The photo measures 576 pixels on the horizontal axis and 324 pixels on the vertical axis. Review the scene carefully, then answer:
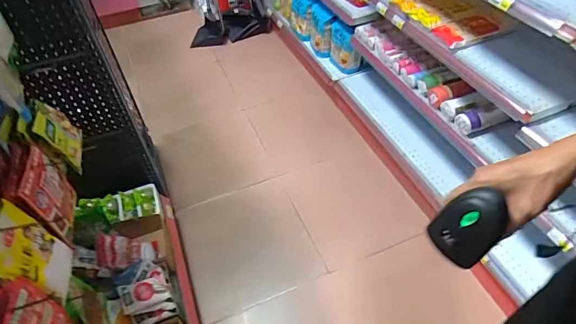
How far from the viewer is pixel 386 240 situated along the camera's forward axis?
58.57 inches

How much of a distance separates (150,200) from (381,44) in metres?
1.177

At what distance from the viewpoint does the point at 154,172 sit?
1413mm

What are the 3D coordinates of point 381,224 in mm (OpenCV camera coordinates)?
(375, 251, 1522)

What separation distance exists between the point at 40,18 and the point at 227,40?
1.546 metres

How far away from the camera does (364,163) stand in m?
1.669

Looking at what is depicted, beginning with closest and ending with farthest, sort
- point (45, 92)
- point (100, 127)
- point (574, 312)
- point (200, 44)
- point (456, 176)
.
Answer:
point (574, 312), point (45, 92), point (100, 127), point (456, 176), point (200, 44)

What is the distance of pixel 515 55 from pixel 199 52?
5.705 feet

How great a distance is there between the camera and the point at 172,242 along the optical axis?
1.311 meters

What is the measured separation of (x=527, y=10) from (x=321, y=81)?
1.117m

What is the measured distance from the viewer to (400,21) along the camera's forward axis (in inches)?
55.46

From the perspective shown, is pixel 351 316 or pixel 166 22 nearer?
pixel 351 316

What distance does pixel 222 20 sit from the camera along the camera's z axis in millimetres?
2412

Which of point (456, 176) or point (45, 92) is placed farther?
point (456, 176)

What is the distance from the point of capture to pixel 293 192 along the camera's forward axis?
154.5 cm

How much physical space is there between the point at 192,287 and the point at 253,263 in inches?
8.86

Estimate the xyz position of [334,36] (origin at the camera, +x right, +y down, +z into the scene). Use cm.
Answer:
(23.7, -64.6, 192.5)

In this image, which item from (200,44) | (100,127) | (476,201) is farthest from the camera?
(200,44)

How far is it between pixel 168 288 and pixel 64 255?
0.399 metres

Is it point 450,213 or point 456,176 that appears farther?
point 456,176

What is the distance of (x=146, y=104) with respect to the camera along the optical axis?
2019mm

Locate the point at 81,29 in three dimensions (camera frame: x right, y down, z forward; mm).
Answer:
(-527, -337, 951)

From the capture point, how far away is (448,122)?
4.507 ft
